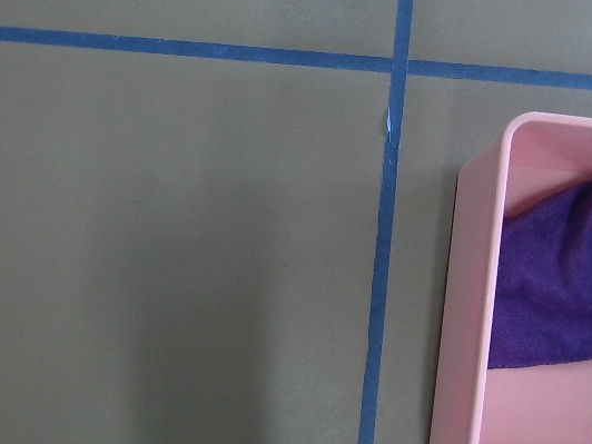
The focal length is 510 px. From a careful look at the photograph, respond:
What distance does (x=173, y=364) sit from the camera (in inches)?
13.79

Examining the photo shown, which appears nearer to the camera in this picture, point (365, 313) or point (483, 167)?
point (483, 167)

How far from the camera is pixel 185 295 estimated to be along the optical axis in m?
0.350

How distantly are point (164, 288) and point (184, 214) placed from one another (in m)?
0.052

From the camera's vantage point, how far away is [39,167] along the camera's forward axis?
1.155 feet

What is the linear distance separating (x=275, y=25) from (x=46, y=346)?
0.268m

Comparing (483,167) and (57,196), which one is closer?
(483,167)

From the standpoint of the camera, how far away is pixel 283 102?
34.7 centimetres

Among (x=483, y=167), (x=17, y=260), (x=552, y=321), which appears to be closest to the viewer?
(x=483, y=167)

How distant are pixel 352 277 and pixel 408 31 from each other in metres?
0.170

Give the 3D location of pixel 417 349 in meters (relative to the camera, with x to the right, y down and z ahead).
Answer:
(0.082, 0.086, 0.346)

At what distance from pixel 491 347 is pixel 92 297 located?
267 mm

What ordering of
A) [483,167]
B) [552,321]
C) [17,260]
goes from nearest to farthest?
[483,167], [552,321], [17,260]

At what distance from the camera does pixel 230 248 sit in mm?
349

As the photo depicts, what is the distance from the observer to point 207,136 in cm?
34.8

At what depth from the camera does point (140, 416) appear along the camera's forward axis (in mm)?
351

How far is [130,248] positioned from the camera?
0.351m

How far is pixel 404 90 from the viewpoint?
34.4 centimetres

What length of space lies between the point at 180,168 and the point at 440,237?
0.181m

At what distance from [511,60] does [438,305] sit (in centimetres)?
17.2

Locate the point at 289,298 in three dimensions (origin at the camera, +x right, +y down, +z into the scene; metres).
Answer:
(-0.004, 0.052, 0.348)

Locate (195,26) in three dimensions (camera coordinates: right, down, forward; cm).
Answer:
(-6.8, -13.3, 34.8)
